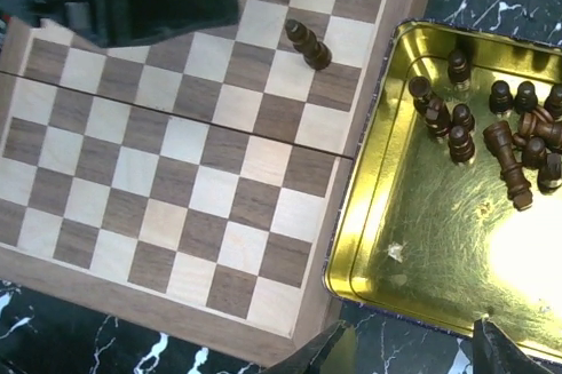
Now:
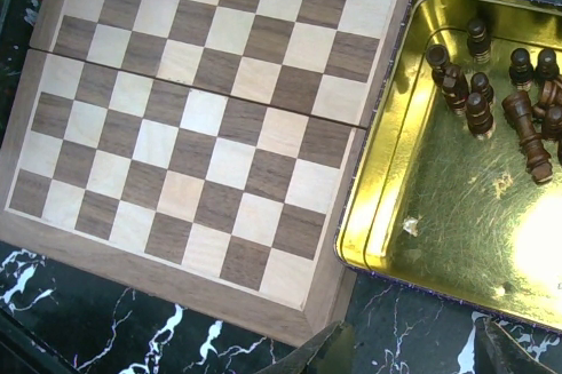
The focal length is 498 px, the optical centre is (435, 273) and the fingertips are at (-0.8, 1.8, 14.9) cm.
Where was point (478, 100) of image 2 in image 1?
[460, 133]
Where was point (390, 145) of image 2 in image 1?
[374, 172]
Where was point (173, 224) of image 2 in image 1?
[156, 253]
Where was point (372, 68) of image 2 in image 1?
[355, 97]
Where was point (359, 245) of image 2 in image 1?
[345, 272]
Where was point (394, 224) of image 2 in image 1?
[379, 250]
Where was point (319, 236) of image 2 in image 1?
[306, 264]
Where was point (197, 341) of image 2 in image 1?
[183, 367]
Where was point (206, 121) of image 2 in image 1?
[187, 149]
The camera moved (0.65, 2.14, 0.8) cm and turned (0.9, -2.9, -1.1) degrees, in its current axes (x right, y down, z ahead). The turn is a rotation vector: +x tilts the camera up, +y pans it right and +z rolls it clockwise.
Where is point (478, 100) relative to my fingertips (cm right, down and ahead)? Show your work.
In image 1: (460, 133)
Lens distortion: small
With the camera's turn undone = (460, 133) rotated by (-0.9, 2.9, 1.1) degrees = (488, 142)
Parallax in y = 142 - 100 = 42 px
Pixels from centre = 142 - 273 = -131 px
Depth = (focal length * move down - pixels from centre * move ahead) / parallax = (498 * 2.14 - (-131) * 0.8) / 42 = (1065.72 - (-104.8)) / 42 = 1170.52 / 42 = 27.9 cm
Right of the camera = (x - centre x) * depth / focal length = (478 - 435) * 27.9 / 498 = 2.4 cm
Down from the camera = (y - centre y) * depth / focal length = (100 - 273) * 27.9 / 498 = -9.7 cm
From the fingertips = (right, down, depth) - fingertips = (2.4, -9.7, 27.9) - (-0.8, 1.8, 14.9) = (3.2, -11.5, 13.0) cm
Would the fingertips close on that exact spot? no
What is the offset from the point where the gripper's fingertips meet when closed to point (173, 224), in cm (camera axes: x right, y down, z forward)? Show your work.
In image 1: (156, 253)
Lens distortion: small
With the camera's turn undone = (156, 253) rotated by (-0.9, 2.9, 1.1) degrees = (189, 256)
Parallax in y = 256 - 224 = 32 px
Pixels from centre = 256 - 273 = -17 px
Depth = (focal length * move down - pixels from centre * move ahead) / parallax = (498 * 2.14 - (-17) * 0.8) / 32 = (1065.72 - (-13.6)) / 32 = 1079.32 / 32 = 33.7 cm
Right of the camera: about -17.9 cm
Down from the camera: about -3.4 cm
From the fingertips = (right, down, depth) - fingertips = (-17.9, -3.4, 33.7) - (-0.8, 1.8, 14.9) = (-17.1, -5.2, 18.8) cm
Would the fingertips close on that exact spot? no
